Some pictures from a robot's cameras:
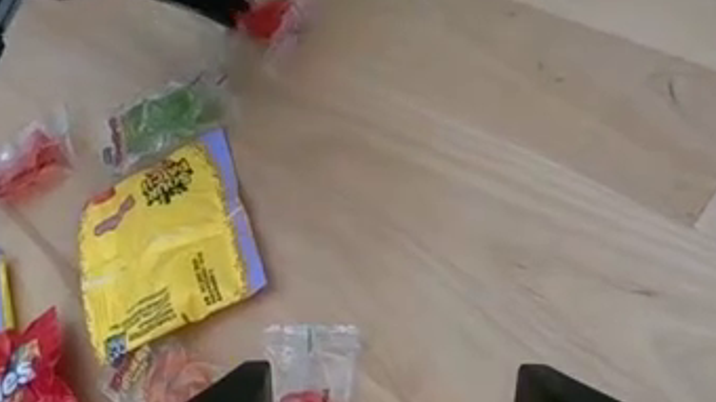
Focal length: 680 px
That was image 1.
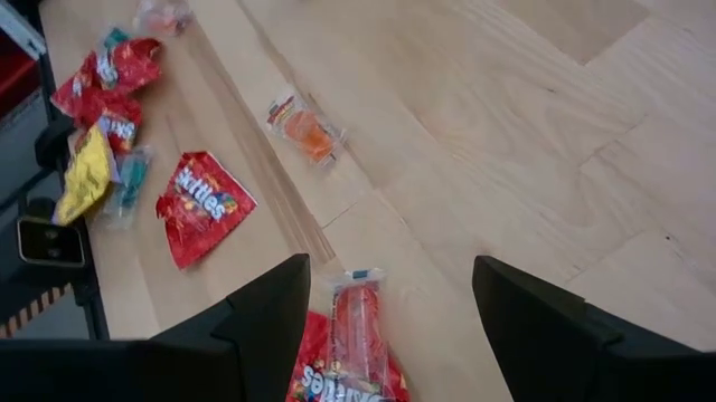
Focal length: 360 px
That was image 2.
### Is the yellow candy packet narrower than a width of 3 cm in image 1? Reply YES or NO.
NO

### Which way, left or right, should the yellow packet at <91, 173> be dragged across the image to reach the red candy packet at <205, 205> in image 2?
Right

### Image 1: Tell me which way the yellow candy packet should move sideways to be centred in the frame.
Right

